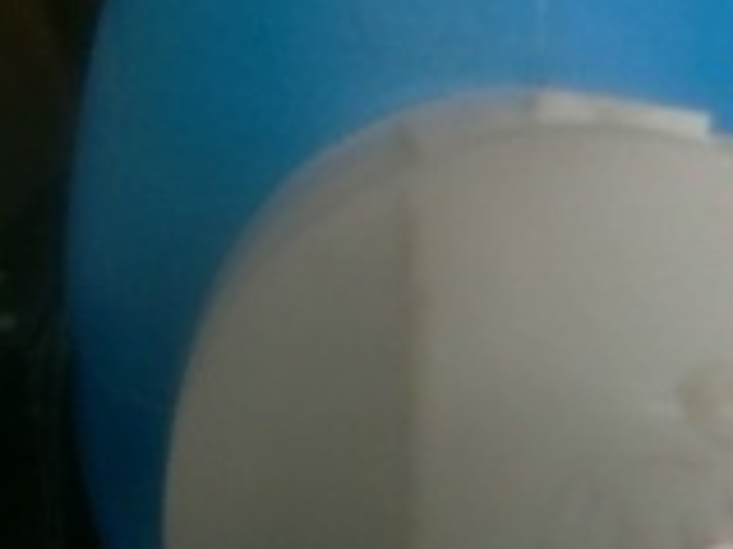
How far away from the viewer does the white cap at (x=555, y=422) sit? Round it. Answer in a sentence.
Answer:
The depth is 0.06 meters.
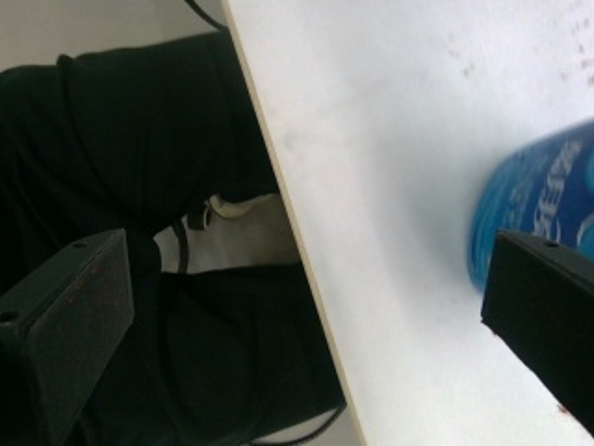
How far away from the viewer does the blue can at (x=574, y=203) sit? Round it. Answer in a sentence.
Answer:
The depth is 0.15 meters.
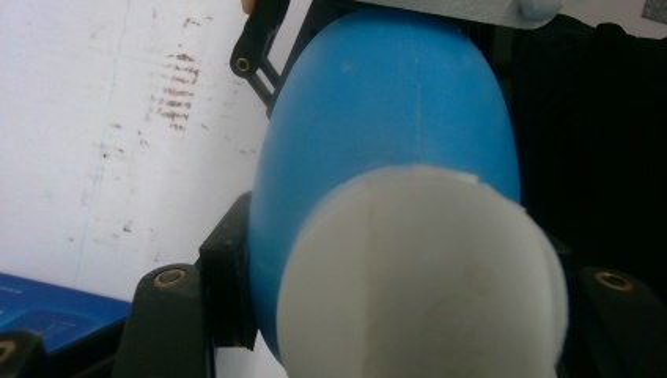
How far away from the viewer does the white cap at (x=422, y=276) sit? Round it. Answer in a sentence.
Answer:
The depth is 0.05 meters.
